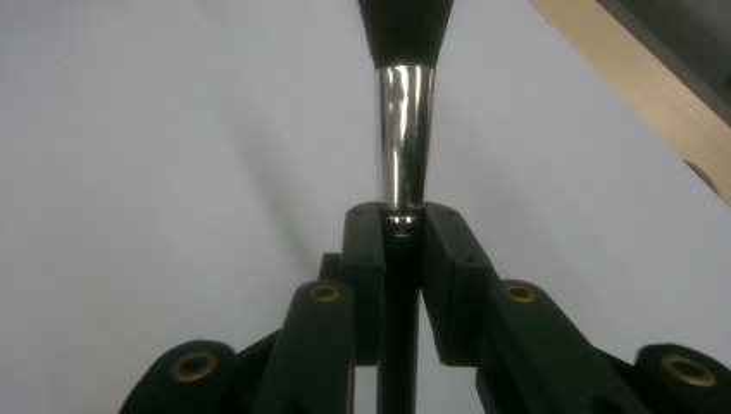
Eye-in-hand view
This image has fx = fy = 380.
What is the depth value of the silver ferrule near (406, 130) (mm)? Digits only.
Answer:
81
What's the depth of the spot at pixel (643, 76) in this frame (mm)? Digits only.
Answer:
290
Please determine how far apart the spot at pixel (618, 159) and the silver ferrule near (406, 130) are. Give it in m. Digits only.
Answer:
0.214
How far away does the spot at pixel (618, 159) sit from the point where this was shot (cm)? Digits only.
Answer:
23.3
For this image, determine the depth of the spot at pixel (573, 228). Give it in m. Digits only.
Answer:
0.208
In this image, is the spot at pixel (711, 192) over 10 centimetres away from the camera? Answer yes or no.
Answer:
yes
